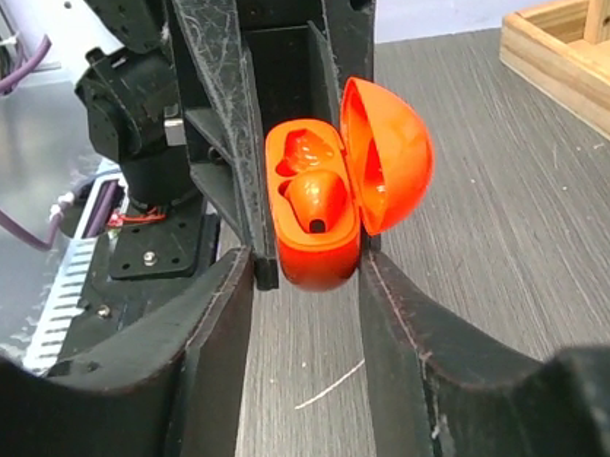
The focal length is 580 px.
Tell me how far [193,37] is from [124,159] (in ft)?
1.000

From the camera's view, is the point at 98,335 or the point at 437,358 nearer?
the point at 437,358

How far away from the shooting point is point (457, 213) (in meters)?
0.458

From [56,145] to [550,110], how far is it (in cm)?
51.0

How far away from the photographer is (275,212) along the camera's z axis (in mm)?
139

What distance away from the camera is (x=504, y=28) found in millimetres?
581

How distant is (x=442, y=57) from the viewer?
634 mm

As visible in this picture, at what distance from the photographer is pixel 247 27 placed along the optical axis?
19.2 cm

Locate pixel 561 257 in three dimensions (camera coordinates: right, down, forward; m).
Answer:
(0.185, 0.021, 0.412)

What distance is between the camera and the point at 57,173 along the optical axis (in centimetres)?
57.8

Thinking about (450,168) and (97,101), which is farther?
(450,168)

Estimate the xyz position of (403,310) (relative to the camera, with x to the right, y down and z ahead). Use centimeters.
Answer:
(1.7, 1.4, 10.0)

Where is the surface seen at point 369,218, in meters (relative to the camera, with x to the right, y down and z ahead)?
(0.015, -0.003, 0.133)

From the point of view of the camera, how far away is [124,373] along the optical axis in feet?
0.231

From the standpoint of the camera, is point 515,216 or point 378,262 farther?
point 515,216

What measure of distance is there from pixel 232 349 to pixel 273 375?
0.875 ft

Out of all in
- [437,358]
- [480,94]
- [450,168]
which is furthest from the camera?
[480,94]

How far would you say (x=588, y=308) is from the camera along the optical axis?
37.9 cm

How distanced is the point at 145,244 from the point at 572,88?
40.4 cm

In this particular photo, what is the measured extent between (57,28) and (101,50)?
0.108ft

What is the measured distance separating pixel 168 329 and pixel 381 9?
677 millimetres

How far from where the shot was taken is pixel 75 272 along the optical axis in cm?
46.8

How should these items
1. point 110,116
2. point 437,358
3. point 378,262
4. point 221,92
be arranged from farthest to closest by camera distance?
point 110,116, point 221,92, point 378,262, point 437,358
